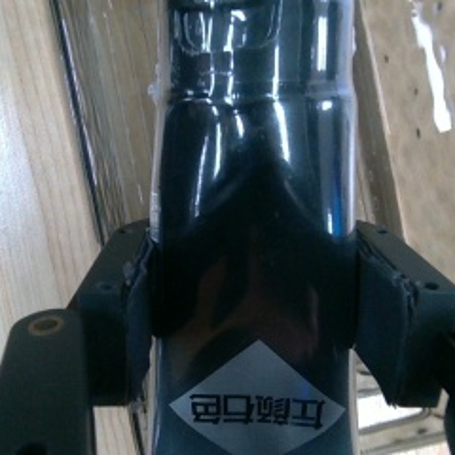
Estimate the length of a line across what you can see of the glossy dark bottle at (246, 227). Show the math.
True size: about 4.2 cm
Opposite edges: (152, 227), (351, 227)
Apparent size = 351 - 152 = 199 px
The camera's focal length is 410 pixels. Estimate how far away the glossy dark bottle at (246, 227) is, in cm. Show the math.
Depth = focal length * true size / apparent size = 410 * 4.2 / 199 = 8.7 cm
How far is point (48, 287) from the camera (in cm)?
21.8
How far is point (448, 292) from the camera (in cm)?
7.1
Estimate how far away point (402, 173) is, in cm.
22.1
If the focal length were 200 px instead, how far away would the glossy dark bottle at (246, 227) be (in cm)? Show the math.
Depth = focal length * true size / apparent size = 200 * 4.2 / 199 = 4.2 cm
